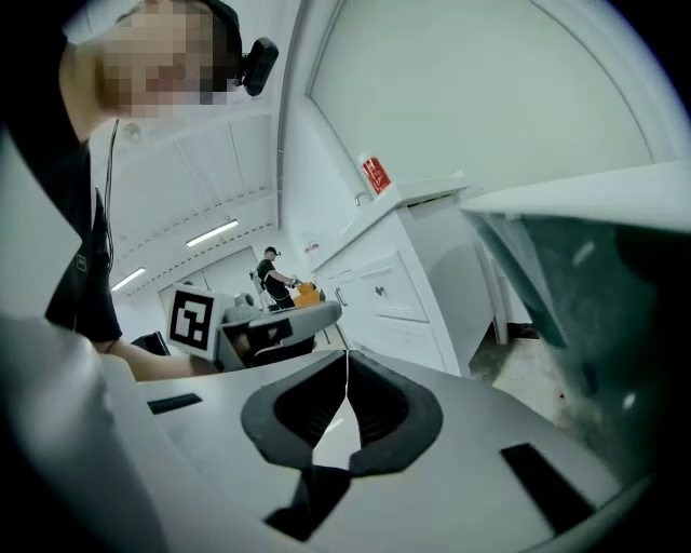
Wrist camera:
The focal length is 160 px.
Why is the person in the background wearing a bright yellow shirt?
The shirt isn't yellow; it's black.
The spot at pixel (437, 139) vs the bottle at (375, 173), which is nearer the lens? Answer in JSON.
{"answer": "bottle at (375, 173)"}
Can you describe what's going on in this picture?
A fisheye view past a gripper's jaws shows a person in black leaning in at the left with another gripper-like device, while someone else stands farther back in a white room with cabinets.
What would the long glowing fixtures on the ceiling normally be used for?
They are used to light up the room.
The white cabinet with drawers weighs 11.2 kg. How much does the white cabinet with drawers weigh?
11.2 kg
